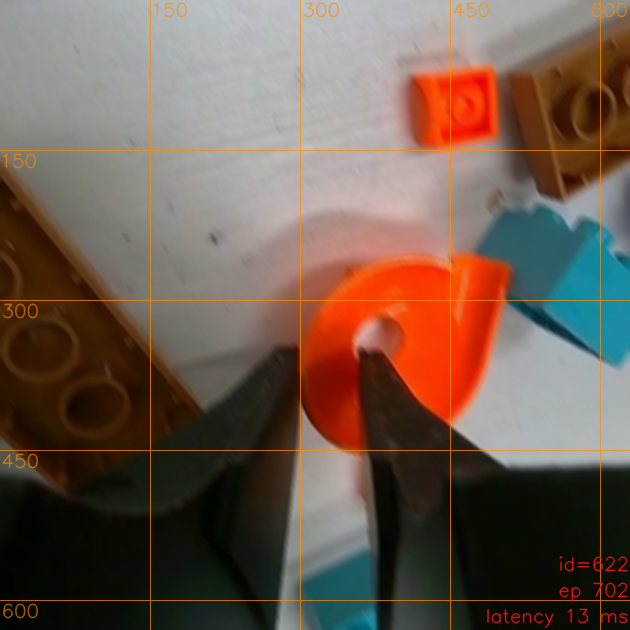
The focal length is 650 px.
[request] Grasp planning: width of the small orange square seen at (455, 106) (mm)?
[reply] approx. 19 mm
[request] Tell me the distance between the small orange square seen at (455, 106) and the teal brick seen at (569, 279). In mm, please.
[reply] approx. 45 mm
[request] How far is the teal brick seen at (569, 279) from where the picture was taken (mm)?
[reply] approx. 140 mm
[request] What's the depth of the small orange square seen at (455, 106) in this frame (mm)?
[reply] approx. 142 mm
